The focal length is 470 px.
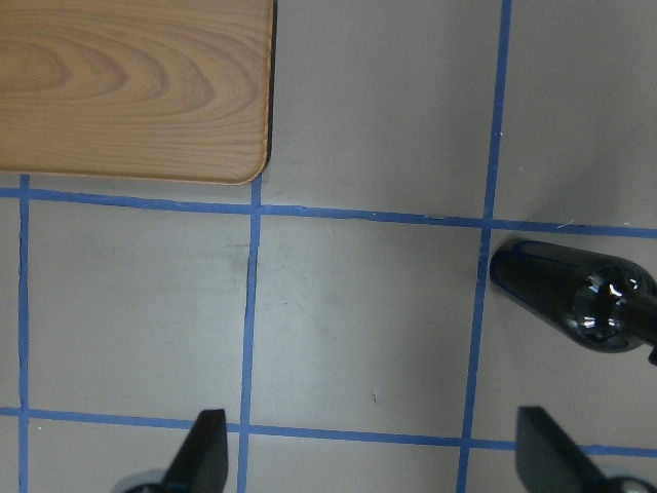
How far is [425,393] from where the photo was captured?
512 mm

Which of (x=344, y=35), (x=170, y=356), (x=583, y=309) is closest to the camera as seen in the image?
(x=583, y=309)

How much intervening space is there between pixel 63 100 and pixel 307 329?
0.344m

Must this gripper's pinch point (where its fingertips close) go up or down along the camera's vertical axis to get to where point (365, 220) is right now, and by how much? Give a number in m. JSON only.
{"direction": "up", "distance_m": 0.085}

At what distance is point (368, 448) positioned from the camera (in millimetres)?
518

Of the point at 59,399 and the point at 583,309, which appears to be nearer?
the point at 583,309

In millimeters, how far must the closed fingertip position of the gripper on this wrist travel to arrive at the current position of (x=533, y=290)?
279

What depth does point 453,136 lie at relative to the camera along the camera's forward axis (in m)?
0.486

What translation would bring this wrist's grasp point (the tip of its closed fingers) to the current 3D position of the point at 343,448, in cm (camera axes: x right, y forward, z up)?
(-0.1, 35.7, -16.3)

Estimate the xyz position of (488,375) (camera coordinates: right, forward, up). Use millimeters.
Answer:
(166, 509, -139)

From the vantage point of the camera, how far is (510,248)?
475mm

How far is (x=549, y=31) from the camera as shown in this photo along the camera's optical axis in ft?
1.563

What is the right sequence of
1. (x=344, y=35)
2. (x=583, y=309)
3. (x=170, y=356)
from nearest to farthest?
1. (x=583, y=309)
2. (x=344, y=35)
3. (x=170, y=356)

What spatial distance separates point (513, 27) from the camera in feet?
1.562

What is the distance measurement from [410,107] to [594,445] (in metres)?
0.416

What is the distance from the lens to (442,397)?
512 millimetres

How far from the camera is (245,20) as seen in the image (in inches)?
18.68

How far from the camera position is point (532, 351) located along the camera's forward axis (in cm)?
50.7

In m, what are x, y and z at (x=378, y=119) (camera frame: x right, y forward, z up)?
(0.046, 0.485, 0.129)

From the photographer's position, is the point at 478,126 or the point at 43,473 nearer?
the point at 478,126

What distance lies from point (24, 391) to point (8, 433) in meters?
0.052

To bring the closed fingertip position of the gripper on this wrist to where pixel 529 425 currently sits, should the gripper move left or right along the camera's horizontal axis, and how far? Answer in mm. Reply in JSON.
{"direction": "right", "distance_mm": 45}

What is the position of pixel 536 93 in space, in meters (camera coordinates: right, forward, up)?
(0.207, 0.482, 0.154)

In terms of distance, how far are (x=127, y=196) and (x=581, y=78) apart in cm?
48.1

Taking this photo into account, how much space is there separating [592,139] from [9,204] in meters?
0.610

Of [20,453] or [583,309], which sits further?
[20,453]

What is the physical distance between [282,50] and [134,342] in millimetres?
343
